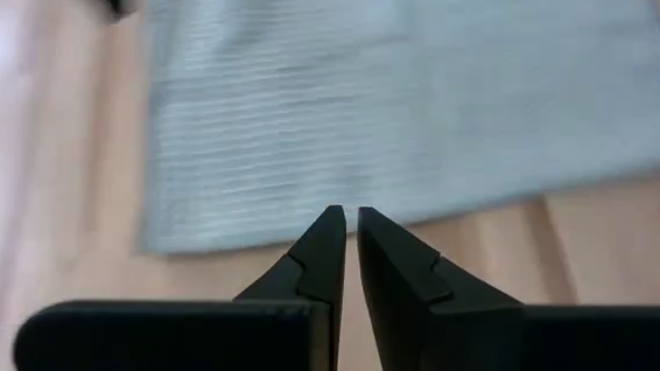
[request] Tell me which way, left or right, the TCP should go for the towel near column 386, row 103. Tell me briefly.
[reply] Right, as far as I can tell.
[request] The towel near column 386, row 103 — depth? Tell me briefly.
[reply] About 24.1 cm.
